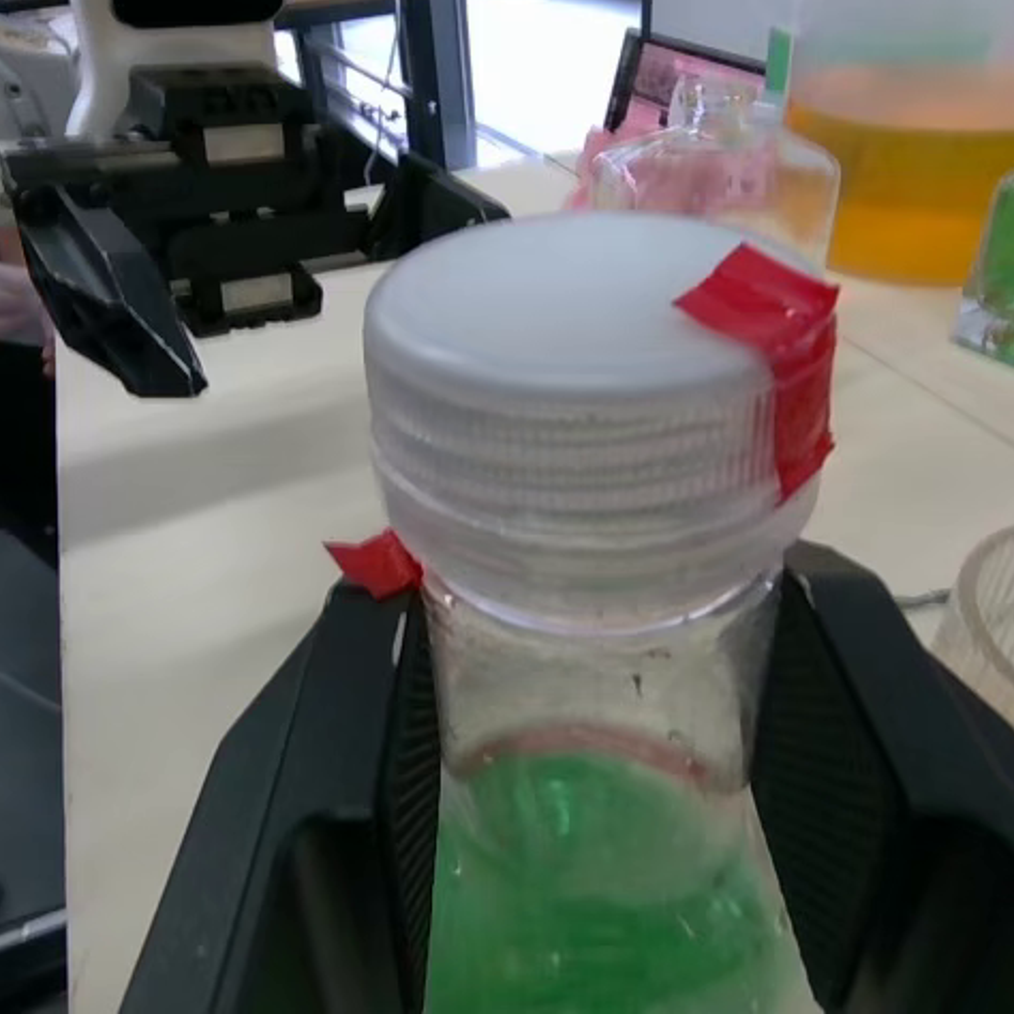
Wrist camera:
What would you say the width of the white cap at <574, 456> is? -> ~3.2 centimetres.
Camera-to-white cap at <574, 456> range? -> ~5.9 centimetres.
